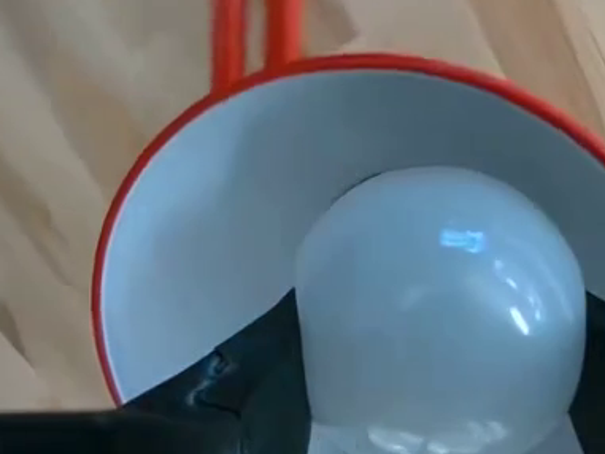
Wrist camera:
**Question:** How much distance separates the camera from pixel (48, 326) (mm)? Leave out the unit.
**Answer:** 270

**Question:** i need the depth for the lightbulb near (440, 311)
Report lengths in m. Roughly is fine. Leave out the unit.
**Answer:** 0.08

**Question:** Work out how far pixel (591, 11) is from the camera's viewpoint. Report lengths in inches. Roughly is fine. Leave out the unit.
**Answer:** 7

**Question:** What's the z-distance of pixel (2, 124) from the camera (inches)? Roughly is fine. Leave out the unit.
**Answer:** 10

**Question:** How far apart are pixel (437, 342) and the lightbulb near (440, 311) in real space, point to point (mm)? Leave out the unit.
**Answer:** 5

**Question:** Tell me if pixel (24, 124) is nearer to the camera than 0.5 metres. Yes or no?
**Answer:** Yes

